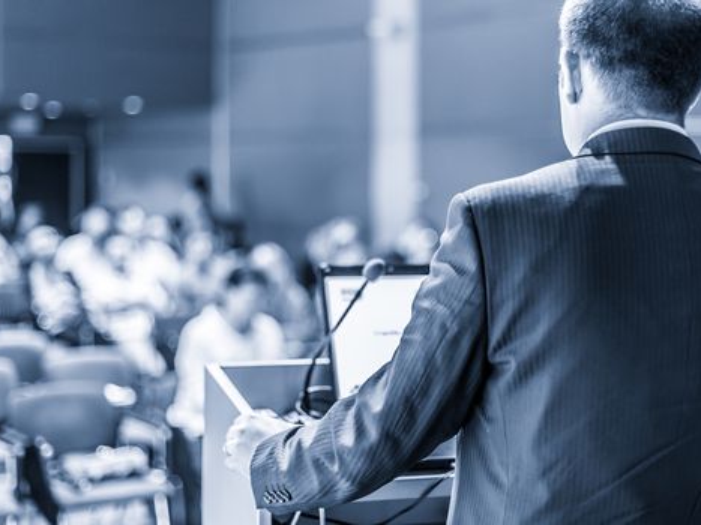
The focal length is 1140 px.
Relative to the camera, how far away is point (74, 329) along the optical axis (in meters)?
8.36

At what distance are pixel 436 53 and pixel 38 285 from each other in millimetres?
4131

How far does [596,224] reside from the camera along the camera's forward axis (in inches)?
50.6

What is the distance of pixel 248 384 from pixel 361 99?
9140 mm

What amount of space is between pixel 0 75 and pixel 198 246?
3.23 metres

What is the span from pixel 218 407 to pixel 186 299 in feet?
23.4

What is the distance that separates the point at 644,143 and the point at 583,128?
88 millimetres

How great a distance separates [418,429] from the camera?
1.34m

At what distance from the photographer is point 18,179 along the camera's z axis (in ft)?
48.2

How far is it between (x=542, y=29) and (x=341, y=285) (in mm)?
7504

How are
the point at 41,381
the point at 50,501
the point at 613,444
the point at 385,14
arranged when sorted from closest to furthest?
the point at 613,444
the point at 50,501
the point at 41,381
the point at 385,14

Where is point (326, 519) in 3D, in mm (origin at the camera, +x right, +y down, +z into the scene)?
(-52, 559, 2488)

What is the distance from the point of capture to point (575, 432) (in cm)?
127

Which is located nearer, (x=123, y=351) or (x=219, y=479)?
(x=219, y=479)

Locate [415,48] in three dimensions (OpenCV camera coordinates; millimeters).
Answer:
(614, -2033, 10850)

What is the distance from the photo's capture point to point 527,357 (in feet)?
4.21

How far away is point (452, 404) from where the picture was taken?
4.41 feet

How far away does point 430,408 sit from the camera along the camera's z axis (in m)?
1.33

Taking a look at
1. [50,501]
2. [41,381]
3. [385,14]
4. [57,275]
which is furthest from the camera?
[385,14]

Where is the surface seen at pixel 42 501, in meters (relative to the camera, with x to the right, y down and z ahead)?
(-1.35, 1.05, 5.10)

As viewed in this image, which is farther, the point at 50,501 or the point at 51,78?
the point at 51,78

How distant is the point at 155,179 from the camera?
14.4m

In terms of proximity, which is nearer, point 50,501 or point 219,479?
point 219,479
